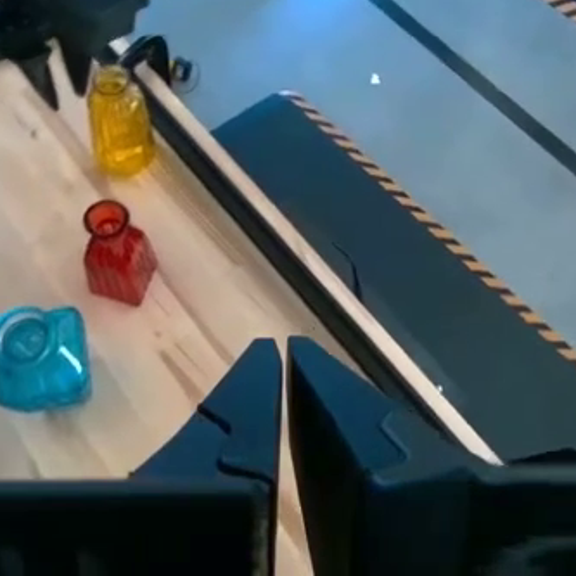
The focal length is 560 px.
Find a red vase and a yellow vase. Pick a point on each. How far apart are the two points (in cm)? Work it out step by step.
Red vase: at (120, 258), depth ≈ 47.2 cm
Yellow vase: at (123, 144), depth ≈ 56.1 cm
Offset across the image ≈ 11.6 cm
Depth offset = 56.1 - 47.2 = 8.9 cm
Total distance = sqrt(offset across the image^2 + depth offset^2) = sqrt(11.6^2 + 8.9^2) = 14.6 cm
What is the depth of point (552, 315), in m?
1.487
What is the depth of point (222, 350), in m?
0.517
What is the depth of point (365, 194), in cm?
160.4
